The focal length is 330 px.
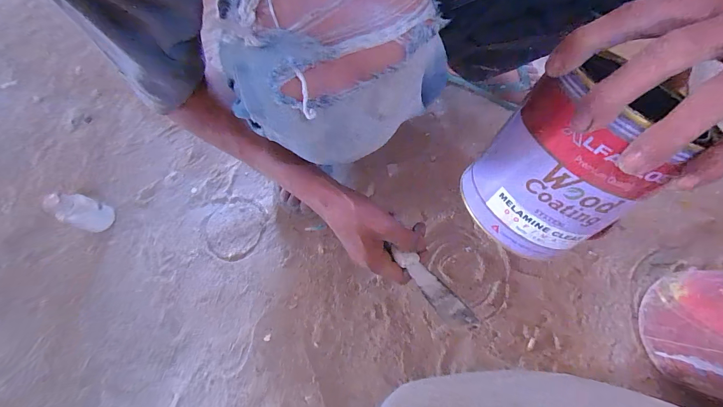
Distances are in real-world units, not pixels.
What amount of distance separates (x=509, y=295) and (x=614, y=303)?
156 mm

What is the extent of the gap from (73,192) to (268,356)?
411 mm

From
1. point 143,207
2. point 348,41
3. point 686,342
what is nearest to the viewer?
point 348,41

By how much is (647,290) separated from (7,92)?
3.983 feet

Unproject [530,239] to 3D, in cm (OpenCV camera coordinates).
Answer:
(13.1, 2.7, 25.4)

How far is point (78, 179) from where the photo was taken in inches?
22.65

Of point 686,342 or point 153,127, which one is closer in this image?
point 686,342

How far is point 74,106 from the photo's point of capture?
661 mm

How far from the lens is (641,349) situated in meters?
0.48

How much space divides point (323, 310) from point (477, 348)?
0.25 meters

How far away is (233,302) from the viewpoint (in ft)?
1.76

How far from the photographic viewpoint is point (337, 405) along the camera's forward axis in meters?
0.49

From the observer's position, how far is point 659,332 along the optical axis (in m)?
0.46

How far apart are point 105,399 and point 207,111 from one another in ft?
1.54

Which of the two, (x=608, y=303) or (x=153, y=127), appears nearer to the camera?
(x=608, y=303)

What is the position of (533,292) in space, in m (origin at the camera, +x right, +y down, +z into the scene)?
(0.273, 0.142, 0.523)

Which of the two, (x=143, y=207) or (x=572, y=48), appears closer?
(x=572, y=48)

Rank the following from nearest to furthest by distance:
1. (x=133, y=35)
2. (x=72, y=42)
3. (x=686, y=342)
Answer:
1. (x=133, y=35)
2. (x=686, y=342)
3. (x=72, y=42)

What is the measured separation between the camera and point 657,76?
0.17m

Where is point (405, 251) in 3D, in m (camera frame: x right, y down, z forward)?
(0.052, 0.056, 0.385)

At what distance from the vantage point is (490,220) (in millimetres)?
266

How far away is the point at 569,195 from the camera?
0.719ft

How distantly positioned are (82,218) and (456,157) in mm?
634
